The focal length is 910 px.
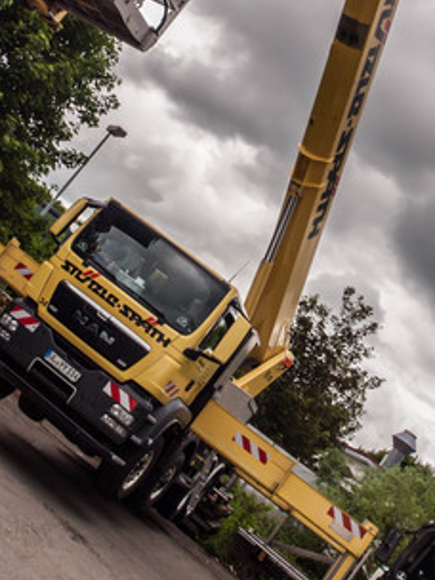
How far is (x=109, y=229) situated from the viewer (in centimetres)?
986

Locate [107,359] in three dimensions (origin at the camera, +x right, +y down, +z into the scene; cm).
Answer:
(-109, 67, 923)

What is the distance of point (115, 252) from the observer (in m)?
9.74

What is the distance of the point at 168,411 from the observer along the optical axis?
910 cm

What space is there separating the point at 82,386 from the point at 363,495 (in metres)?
26.6

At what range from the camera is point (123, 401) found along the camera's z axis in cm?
881

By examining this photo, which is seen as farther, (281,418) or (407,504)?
(281,418)

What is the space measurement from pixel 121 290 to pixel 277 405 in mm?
30916

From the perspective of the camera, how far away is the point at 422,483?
36.4 m

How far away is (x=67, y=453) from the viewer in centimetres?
1367

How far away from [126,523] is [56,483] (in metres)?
1.70

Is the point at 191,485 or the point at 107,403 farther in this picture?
the point at 191,485

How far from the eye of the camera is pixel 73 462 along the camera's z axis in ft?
42.1

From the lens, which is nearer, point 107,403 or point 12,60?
point 107,403

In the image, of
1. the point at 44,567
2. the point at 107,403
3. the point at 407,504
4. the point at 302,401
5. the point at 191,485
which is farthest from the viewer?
the point at 302,401

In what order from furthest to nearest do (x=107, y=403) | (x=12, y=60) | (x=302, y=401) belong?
(x=302, y=401) > (x=12, y=60) > (x=107, y=403)

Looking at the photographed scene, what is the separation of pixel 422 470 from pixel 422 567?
32294 millimetres

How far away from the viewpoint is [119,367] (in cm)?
921

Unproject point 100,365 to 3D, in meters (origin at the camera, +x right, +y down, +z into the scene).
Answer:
(-1.17, 0.73, 9.23)

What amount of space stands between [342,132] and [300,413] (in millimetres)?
28752

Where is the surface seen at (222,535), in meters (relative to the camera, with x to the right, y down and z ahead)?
(0.08, 4.56, 18.02)

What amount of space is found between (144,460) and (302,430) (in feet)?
99.7

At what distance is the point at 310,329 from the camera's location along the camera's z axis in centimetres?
4002
